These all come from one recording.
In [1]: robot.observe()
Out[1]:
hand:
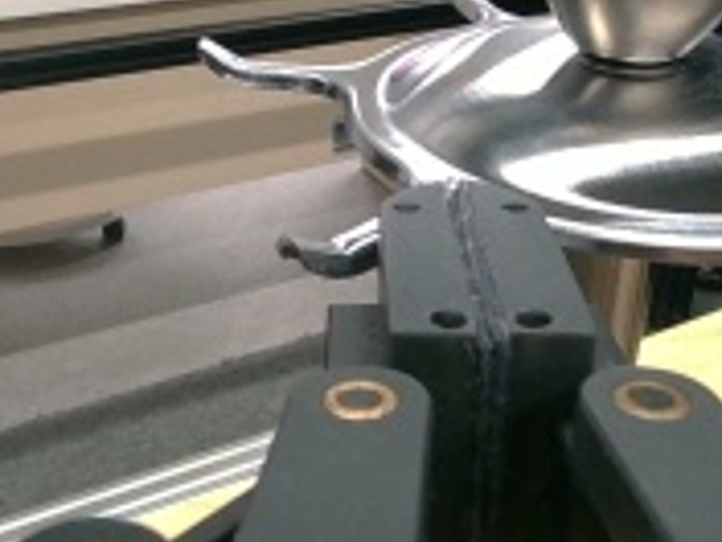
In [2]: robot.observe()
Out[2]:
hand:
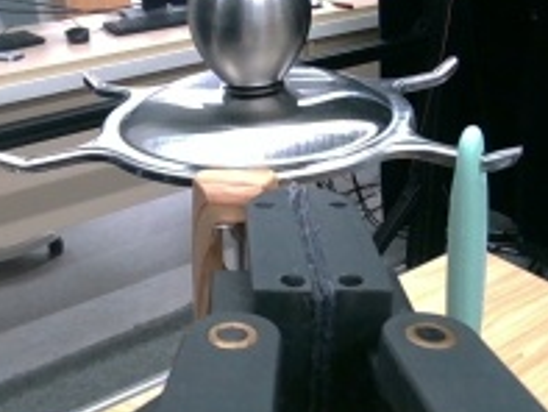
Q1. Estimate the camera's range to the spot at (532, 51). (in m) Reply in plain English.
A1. The z-distance from the camera to the spot at (532, 51) is 1.63 m.

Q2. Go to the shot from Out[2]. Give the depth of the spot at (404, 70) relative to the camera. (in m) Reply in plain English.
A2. The scene depth at the spot at (404, 70) is 1.54 m.

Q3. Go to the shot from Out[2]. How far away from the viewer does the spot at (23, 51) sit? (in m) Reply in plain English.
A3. Relative to the camera, the spot at (23, 51) sits at a depth of 1.45 m.

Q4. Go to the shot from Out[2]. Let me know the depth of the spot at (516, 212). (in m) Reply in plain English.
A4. The depth of the spot at (516, 212) is 1.84 m.

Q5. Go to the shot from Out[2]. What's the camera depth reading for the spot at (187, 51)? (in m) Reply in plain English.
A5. Measured from the camera, the spot at (187, 51) is 1.49 m away.

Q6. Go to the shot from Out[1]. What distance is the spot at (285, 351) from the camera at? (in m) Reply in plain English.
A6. The z-distance from the camera to the spot at (285, 351) is 1.68 m.

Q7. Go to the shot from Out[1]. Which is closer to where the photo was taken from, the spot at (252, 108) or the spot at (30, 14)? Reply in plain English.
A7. Between the spot at (252, 108) and the spot at (30, 14), the one more in the foreground is the spot at (30, 14).

